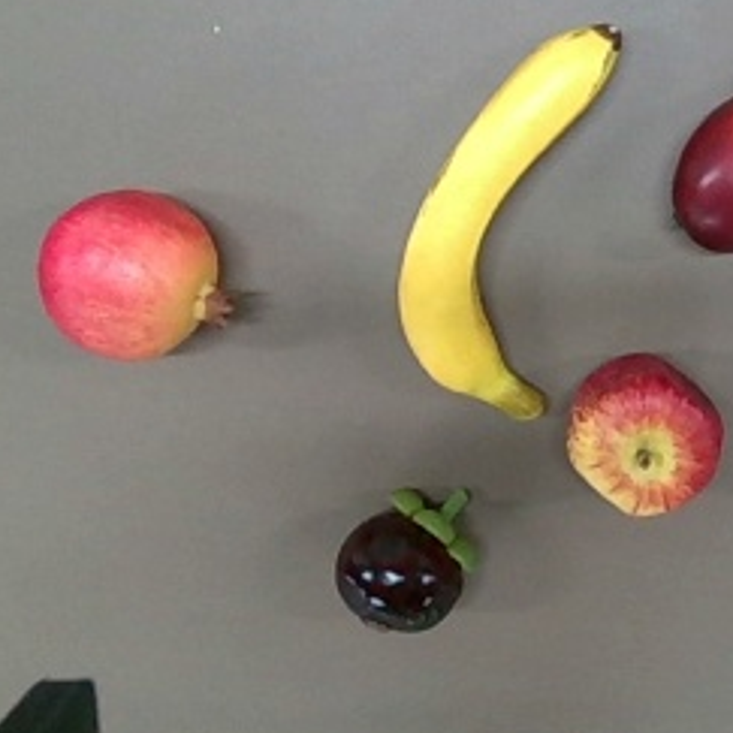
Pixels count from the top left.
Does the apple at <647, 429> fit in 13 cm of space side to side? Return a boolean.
true
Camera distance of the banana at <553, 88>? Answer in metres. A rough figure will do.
0.51 m
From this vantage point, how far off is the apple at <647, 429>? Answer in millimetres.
516 mm
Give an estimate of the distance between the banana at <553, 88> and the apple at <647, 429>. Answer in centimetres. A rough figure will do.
16 cm
